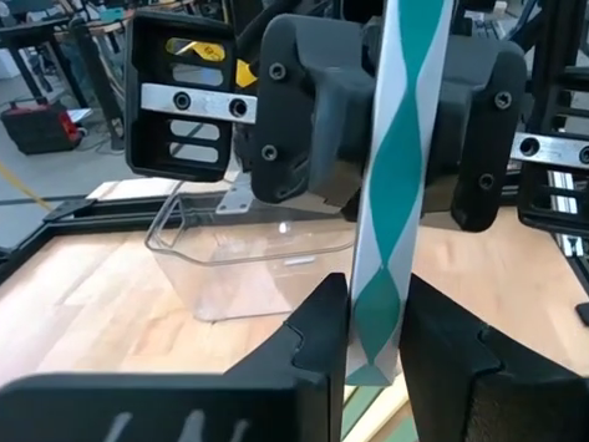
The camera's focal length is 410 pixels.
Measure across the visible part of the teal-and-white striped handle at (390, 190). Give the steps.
Physical span ≈ 1.2 cm
Edges: (364, 186), (420, 195)
Span in pixels = √((420 − 364)² + (195 − 186)²) = 57 px
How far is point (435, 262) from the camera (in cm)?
48.2
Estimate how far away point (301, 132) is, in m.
0.125
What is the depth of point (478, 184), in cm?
12.9
